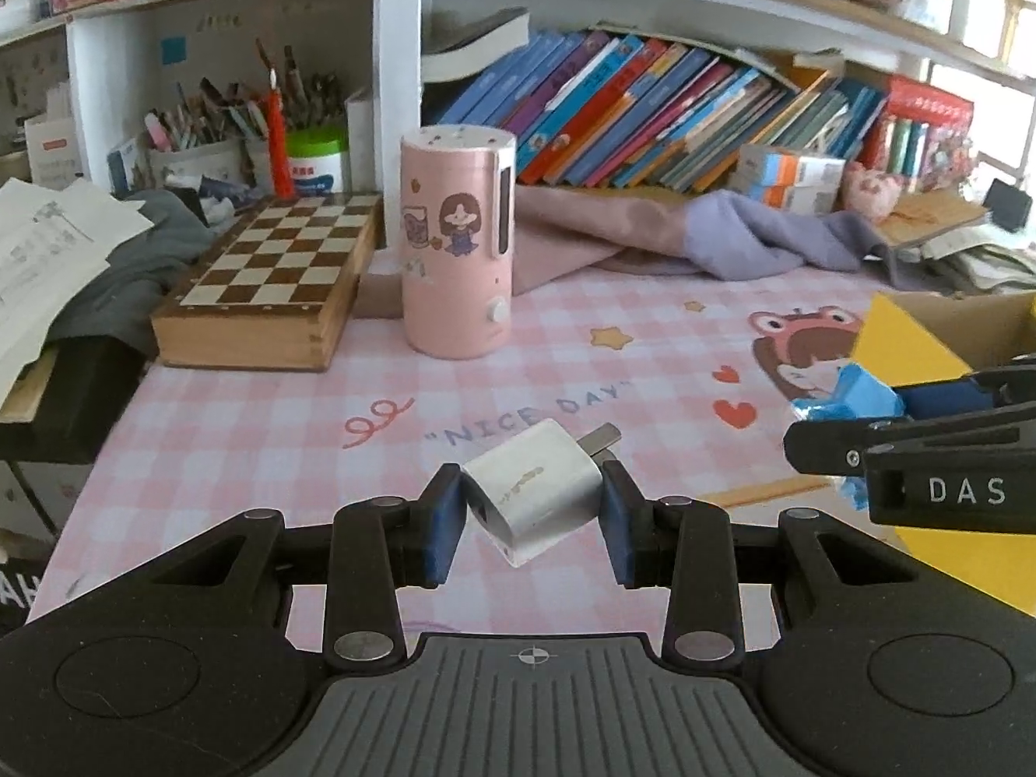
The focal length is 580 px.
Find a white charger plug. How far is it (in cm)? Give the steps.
Location: (535, 492)
Edge pixels: (523, 431), (577, 528)
Apparent size = √((577 - 523)² + (528 - 431)²) = 111 px
Physical size ≈ 2.7 cm
Depth = focal length · physical size / apparent size = 580 · 2.7 / 111 = 14.1 cm
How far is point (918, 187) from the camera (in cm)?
72.5
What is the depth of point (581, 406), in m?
0.41
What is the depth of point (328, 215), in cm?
56.5
